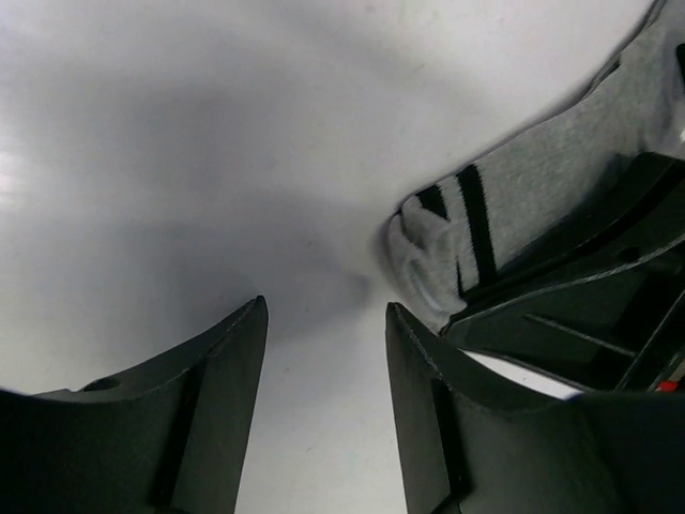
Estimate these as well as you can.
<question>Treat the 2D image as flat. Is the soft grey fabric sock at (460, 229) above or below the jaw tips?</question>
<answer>above</answer>
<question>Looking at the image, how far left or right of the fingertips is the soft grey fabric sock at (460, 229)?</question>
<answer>5.7 centimetres right</answer>
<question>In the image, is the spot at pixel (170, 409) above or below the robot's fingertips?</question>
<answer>below</answer>
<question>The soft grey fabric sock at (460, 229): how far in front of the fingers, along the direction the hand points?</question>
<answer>4.4 centimetres</answer>
